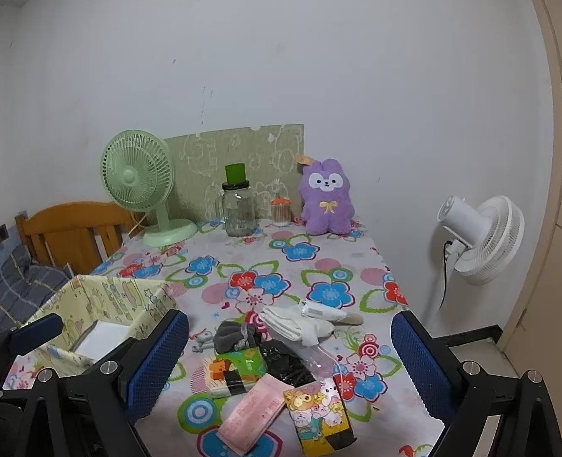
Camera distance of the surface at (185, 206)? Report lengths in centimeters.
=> 81.3 centimeters
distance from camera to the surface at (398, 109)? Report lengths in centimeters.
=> 65.7 centimeters
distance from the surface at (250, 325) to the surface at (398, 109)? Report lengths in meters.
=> 0.711 meters
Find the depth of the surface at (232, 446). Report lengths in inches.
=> 7.2 inches
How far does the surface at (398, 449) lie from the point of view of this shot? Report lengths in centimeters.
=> 16.0 centimeters
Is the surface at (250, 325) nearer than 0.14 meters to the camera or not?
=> no
